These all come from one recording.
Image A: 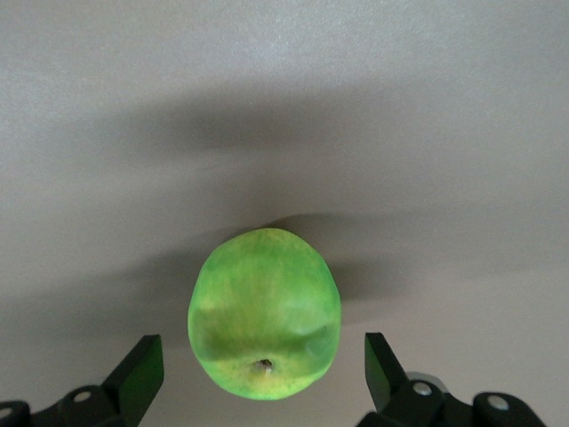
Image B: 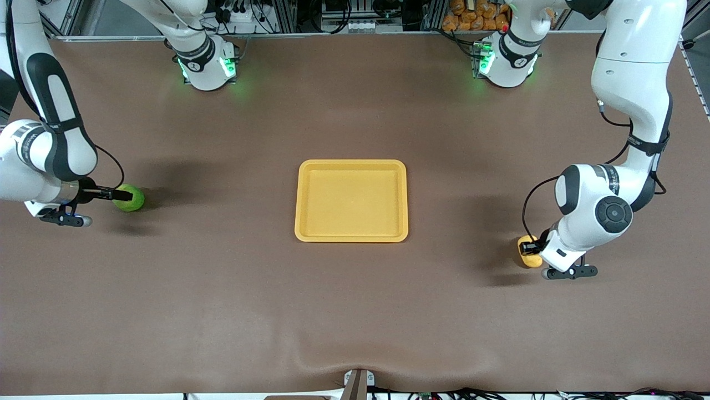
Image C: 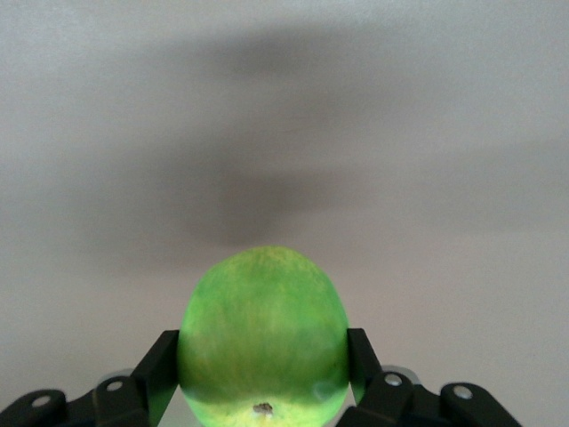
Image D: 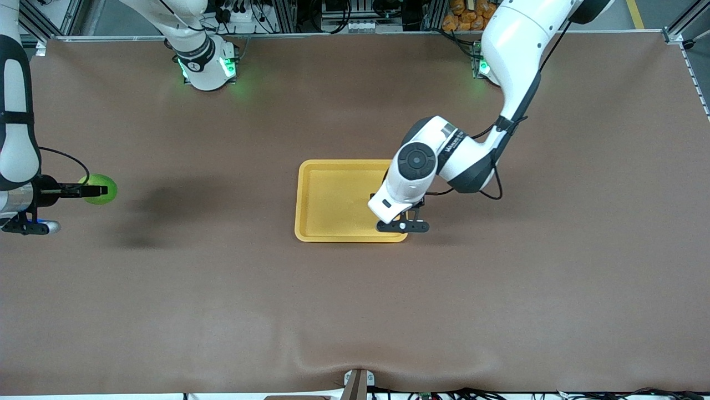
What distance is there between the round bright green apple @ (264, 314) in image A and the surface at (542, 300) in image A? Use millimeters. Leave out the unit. 185
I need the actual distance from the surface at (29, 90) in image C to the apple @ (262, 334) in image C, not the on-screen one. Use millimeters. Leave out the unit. 320
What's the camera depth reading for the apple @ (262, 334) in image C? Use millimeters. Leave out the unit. 127
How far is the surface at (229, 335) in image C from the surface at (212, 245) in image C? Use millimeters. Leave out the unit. 251
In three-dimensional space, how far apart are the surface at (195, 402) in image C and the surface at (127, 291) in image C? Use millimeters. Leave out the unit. 330
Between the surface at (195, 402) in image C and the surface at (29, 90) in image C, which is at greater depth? surface at (29, 90) in image C
